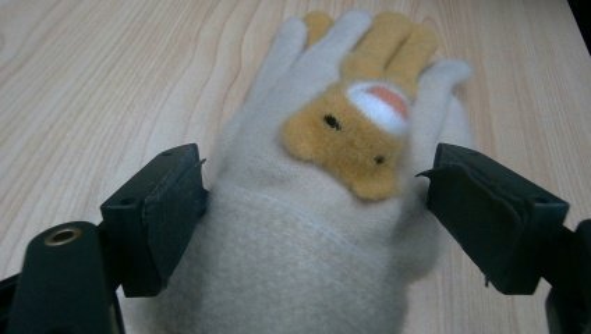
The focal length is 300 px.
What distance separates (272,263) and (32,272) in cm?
4.9

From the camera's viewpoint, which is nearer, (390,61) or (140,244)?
(140,244)

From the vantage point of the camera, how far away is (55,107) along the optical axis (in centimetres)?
14.4

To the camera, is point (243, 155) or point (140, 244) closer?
point (140, 244)

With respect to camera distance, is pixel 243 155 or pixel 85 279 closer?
pixel 85 279

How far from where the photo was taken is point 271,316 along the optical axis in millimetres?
75

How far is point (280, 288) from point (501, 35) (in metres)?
0.238

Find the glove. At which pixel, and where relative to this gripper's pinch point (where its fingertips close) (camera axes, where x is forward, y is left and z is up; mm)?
(328, 230), offset (-25, -4, -22)

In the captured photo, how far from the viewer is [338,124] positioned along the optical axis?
8.9 centimetres

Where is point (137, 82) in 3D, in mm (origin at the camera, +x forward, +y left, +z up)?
(157, 83, 44)

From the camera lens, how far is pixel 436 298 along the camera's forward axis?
0.122 metres

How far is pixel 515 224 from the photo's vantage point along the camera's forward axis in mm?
66

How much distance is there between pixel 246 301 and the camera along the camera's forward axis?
2.94 inches

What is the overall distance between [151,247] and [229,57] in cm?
13.4

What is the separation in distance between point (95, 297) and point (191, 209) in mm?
37

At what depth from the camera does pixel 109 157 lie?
0.441 feet

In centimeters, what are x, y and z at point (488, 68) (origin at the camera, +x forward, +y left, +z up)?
(19.4, -12.4, 6.4)

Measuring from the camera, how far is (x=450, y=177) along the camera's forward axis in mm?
86
